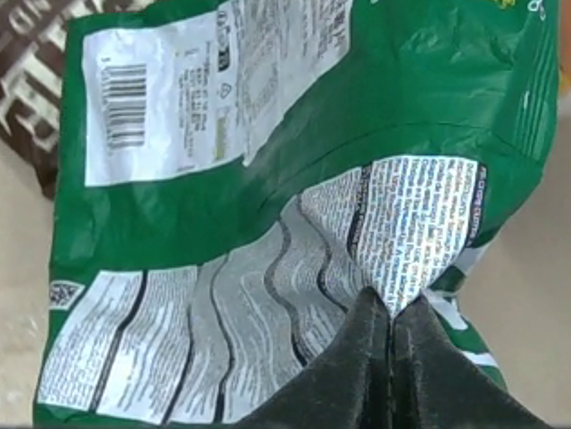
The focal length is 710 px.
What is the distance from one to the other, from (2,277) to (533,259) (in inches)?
13.06

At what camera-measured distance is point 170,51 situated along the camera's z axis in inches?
11.68

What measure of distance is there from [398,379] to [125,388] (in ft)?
0.572

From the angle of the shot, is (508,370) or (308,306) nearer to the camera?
(308,306)

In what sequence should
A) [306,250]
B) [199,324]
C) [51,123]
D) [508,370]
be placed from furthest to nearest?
[508,370]
[51,123]
[199,324]
[306,250]

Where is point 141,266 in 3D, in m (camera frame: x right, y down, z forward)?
(-0.053, 0.020, 0.277)

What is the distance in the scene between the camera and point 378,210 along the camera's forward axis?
13.9 centimetres

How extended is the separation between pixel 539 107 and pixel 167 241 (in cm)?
16.7

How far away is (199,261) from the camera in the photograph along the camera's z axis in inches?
10.31

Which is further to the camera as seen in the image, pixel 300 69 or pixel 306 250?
pixel 300 69

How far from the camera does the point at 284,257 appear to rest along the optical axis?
190 millimetres

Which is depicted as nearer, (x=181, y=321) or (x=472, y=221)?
(x=472, y=221)

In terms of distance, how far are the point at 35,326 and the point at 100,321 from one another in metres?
0.181

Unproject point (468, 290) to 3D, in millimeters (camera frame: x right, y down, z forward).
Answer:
(122, 51, 462)

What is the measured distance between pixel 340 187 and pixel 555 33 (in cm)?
5.7

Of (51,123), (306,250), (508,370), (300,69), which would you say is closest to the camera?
(306,250)

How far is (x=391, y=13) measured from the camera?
156 mm

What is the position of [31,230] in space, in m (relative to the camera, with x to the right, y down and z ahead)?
(-0.144, 0.010, 0.435)

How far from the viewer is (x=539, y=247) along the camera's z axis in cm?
47.1

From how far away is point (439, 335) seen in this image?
110 millimetres

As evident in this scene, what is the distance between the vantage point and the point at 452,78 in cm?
14.1

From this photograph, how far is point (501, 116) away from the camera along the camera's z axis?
0.138 meters
